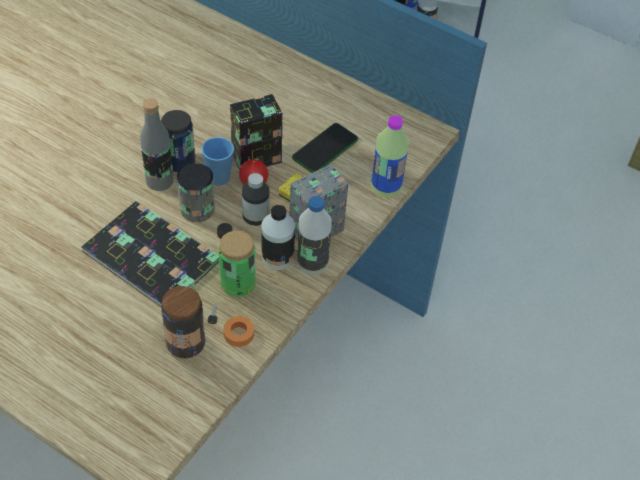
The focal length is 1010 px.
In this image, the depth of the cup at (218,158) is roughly 7.2 feet.
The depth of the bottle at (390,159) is 6.9 feet.
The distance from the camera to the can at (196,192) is 6.7 feet.
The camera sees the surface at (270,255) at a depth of 6.6 feet.
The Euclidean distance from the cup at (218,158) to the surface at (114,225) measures 0.9 feet.
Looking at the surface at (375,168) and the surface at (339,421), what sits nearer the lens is the surface at (375,168).
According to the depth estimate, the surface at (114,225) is 6.8 feet from the camera.
